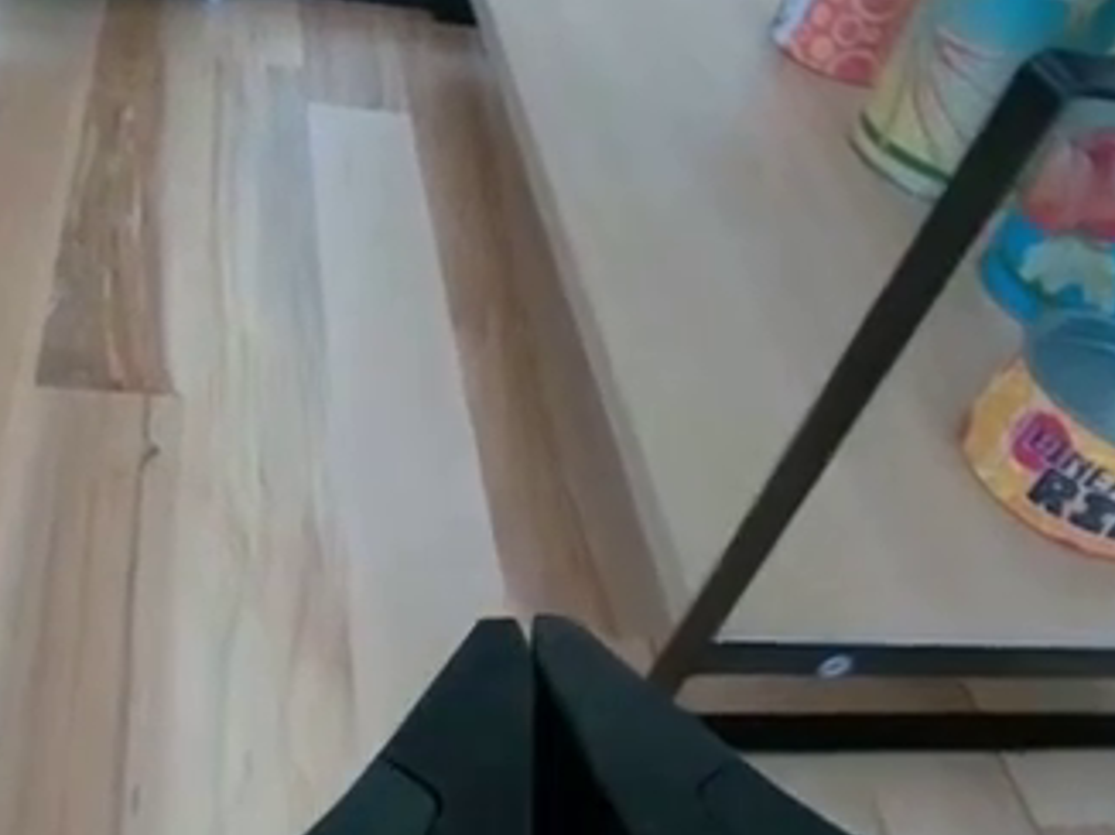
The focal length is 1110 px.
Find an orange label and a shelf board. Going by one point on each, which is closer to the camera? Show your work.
Orange label: at (1096, 497), depth ~ 28.2 cm
Shelf board: at (723, 220), depth ~ 37.5 cm
Comparison: 28.2 < 37.5
Answer: orange label
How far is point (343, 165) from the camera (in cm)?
43.9
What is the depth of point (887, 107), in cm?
41.1
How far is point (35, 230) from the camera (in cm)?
37.4
